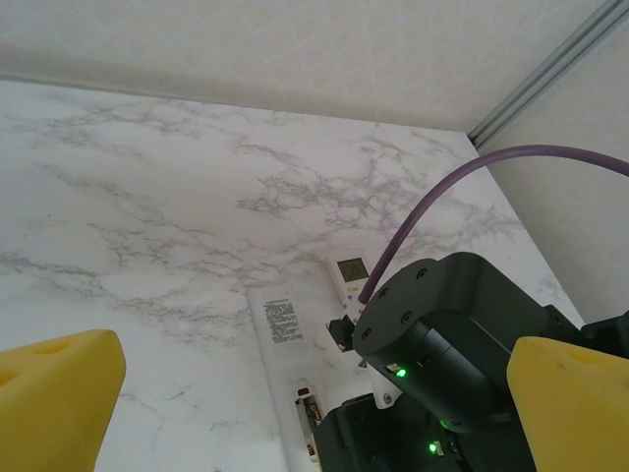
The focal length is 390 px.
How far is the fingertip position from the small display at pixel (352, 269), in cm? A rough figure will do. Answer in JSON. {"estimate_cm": 37}
